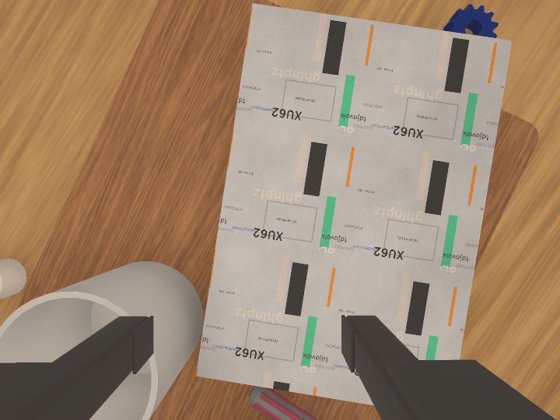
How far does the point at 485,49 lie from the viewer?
19.5 centimetres

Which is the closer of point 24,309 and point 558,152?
point 24,309

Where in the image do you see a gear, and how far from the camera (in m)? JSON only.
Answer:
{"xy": [472, 22], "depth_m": 0.221}

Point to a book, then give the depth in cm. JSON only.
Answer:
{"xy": [349, 196], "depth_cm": 19.8}

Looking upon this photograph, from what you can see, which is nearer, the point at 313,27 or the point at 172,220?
the point at 313,27

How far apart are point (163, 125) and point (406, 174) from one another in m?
0.17

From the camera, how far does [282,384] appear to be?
0.20 metres

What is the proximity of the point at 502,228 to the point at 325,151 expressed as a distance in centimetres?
13.9

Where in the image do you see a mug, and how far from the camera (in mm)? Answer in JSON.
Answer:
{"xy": [85, 317], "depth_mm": 226}

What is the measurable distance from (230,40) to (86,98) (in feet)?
0.36

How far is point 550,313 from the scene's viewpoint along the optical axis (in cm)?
23.0

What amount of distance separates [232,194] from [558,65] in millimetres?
238

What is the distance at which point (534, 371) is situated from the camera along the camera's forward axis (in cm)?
23.1

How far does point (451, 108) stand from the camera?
19.6cm

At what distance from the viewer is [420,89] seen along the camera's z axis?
196 millimetres

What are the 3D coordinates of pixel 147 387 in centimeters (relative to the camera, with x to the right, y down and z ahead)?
(-8.4, 11.3, 21.1)

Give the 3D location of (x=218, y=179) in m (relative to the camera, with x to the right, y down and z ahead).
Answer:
(-0.043, -0.021, 0.233)

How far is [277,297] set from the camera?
0.20 meters

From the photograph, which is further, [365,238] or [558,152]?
[558,152]

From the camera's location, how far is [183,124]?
0.23 m
